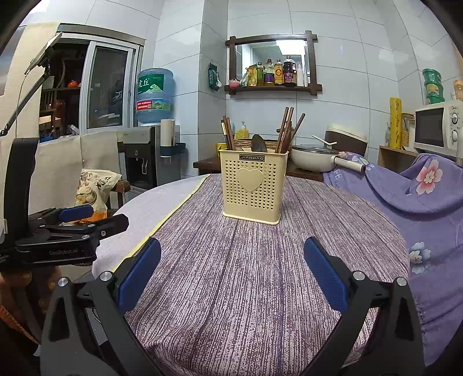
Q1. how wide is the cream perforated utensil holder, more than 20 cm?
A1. No.

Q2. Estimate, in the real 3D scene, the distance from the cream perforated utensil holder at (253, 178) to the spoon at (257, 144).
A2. 8.8 cm.

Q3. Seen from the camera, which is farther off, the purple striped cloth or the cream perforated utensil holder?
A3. The cream perforated utensil holder.

